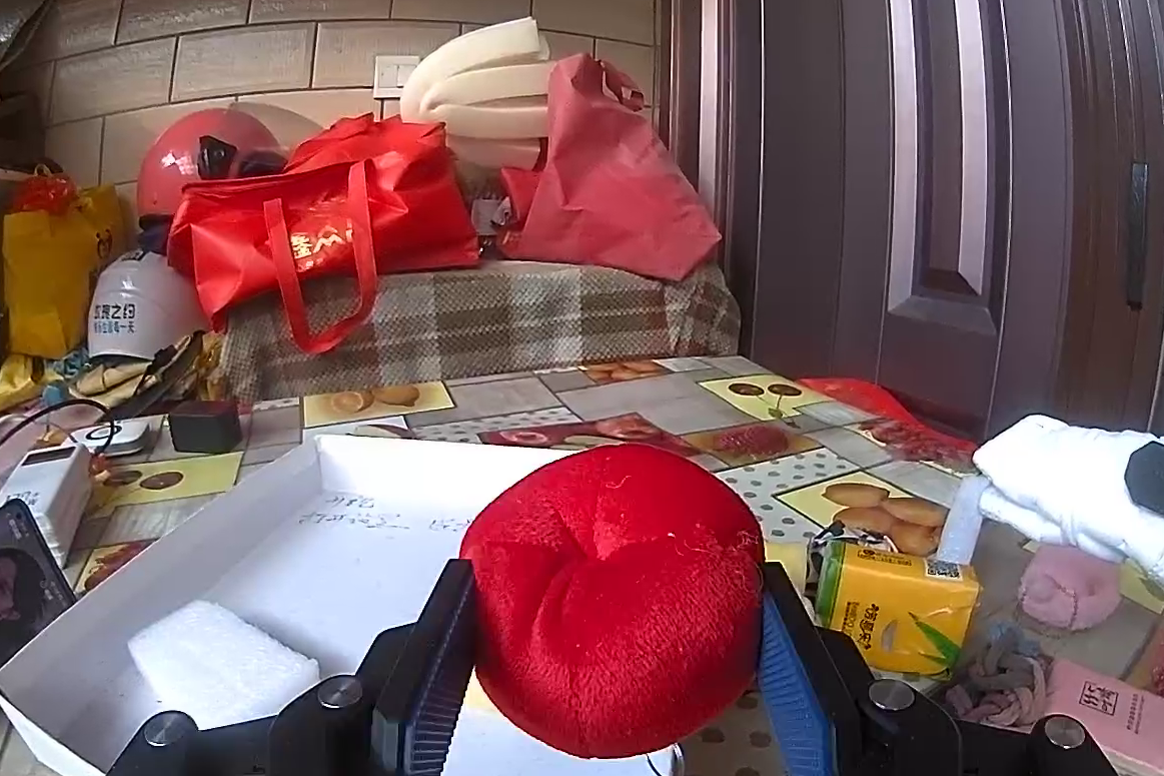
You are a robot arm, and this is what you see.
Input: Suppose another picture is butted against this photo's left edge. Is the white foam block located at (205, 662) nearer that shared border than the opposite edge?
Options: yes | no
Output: yes
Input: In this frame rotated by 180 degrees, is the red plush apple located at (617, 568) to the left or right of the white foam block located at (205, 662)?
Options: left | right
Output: left
